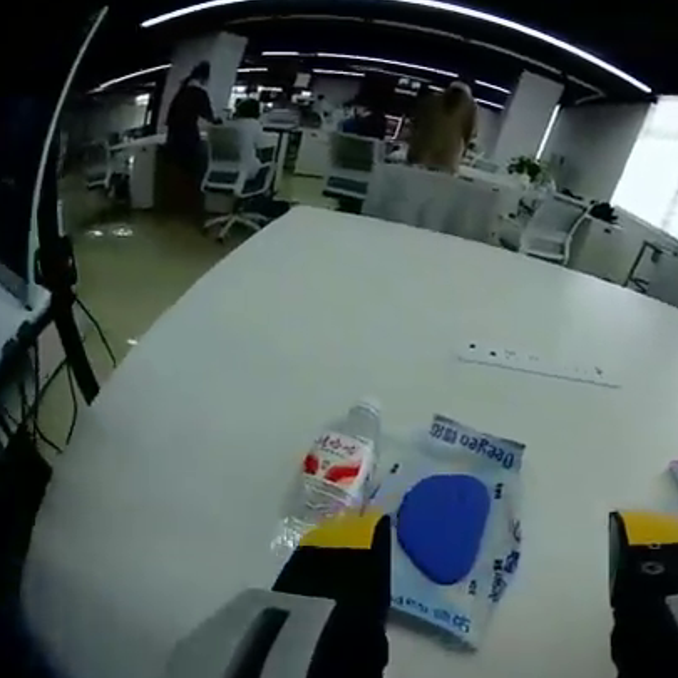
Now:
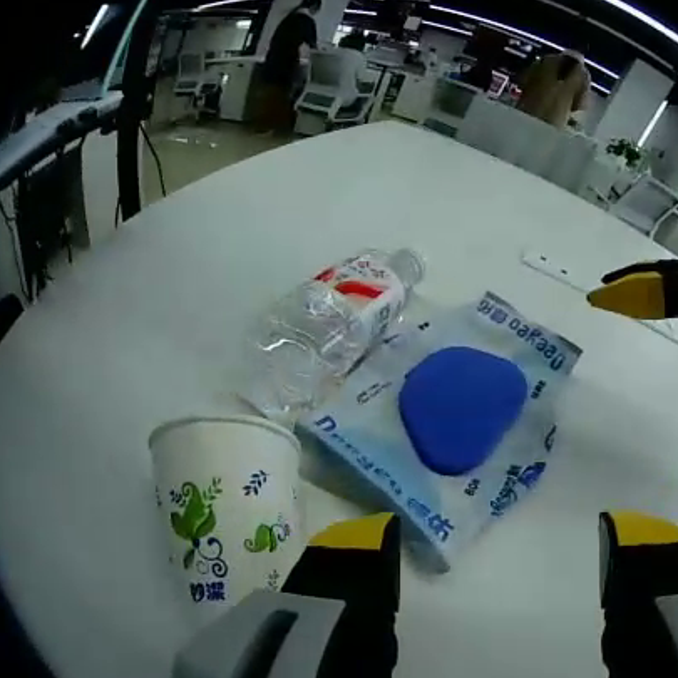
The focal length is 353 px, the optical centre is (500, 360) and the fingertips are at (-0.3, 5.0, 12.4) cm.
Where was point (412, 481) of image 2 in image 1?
[431, 598]
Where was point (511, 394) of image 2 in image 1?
[478, 503]
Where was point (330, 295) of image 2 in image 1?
[325, 487]
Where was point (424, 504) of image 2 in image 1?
[445, 611]
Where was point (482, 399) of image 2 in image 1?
[457, 514]
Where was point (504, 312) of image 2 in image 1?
[453, 430]
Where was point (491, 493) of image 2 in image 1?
[487, 587]
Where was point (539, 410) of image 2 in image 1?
[503, 509]
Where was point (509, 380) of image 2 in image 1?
[474, 492]
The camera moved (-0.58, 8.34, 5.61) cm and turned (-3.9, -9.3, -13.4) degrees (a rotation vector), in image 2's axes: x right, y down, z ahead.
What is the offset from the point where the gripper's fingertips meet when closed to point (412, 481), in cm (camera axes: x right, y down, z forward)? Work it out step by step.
Same point in image 1: (431, 598)
Lens distortion: too large to triangulate
Depth ≈ 17.9 cm
Right of the camera ≈ -4.8 cm
Down from the camera ≈ 6.5 cm
Offset = (right, down, depth) − fingertips = (-4.8, 6.5, 17.9) − (-0.3, 5.0, 12.4) = (-4.5, 1.5, 5.5) cm
Is that point where the fingertips would close? no
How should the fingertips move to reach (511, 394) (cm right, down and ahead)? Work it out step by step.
Same point in image 1: (478, 503)
Lens distortion: too large to triangulate
Depth ≈ 25.5 cm
Right of the camera = (x − centre x) × depth ÷ focal length = (511 − 500) × 25.5 ÷ 353 = 0.8 cm
Down from the camera = (y − centre y) × depth ÷ focal length = (394 − 360) × 25.5 ÷ 353 = 2.5 cm
Offset = (right, down, depth) − fingertips = (0.8, 2.5, 25.5) − (-0.3, 5.0, 12.4) = (1.1, -2.5, 13.1) cm
Is that point where the fingertips would close? no
